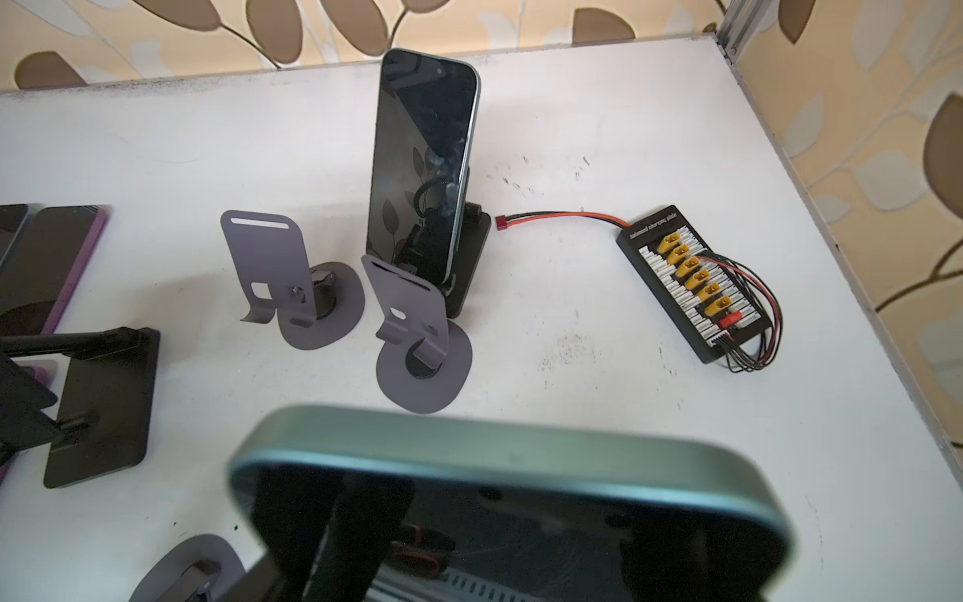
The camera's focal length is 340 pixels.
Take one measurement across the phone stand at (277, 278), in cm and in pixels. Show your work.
Actual size ≈ 12.5 cm
Opposite edges: (225, 236), (346, 334)
Size in the image = √((346 - 225)² + (334 - 236)²) = 156 px
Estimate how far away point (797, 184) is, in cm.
39.2
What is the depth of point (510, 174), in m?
0.403
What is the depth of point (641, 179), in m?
0.395
